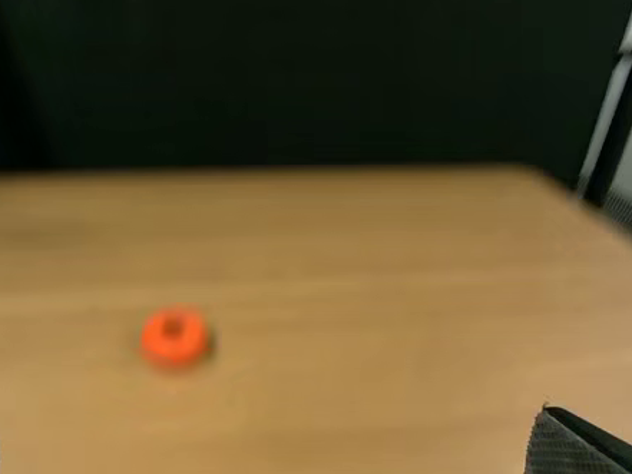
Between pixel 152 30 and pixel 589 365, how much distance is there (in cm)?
57.6

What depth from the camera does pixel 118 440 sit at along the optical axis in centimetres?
30.1

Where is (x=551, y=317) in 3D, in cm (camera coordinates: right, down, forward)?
(18.3, 6.3, 45.5)

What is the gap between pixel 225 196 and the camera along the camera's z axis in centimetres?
59.0

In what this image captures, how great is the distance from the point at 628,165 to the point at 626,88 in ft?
4.270

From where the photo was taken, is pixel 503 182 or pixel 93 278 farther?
pixel 503 182

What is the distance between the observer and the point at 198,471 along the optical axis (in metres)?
0.290

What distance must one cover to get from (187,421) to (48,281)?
0.610ft

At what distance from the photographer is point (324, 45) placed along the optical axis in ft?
2.344

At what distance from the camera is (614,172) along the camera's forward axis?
2.914 ft

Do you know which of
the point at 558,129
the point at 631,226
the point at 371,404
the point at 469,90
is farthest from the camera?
the point at 631,226

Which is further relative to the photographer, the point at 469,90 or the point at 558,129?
the point at 558,129

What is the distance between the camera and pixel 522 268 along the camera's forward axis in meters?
0.518

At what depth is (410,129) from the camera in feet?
2.610

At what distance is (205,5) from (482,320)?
0.485 metres

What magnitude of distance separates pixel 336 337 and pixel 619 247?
338 mm

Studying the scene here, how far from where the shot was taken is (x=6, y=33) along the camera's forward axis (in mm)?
622

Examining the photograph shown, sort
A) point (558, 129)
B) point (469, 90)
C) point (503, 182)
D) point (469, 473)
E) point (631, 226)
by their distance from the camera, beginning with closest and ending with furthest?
point (469, 473) < point (503, 182) < point (469, 90) < point (558, 129) < point (631, 226)

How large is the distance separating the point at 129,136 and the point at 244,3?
0.223 m

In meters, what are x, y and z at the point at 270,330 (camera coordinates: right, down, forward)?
(-0.034, 0.067, 0.402)

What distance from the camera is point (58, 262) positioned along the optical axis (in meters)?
0.445

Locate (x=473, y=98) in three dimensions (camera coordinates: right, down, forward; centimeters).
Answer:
(21.7, -19.3, 79.5)

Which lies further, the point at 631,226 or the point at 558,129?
the point at 631,226
